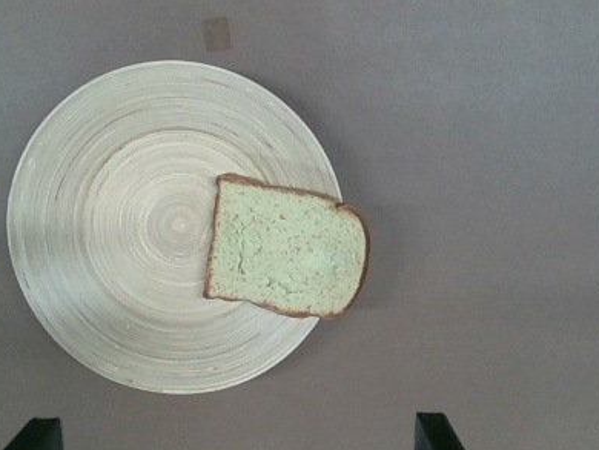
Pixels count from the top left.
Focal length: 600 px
**What distance separates the bread at pixel (291, 248) from the camera?**
51.9cm

**Could you tell me the width of the bread at pixel (291, 248)?**
14.1cm

**From this vantage point, how far off is the plate at pixel (112, 194)?**
55.4cm

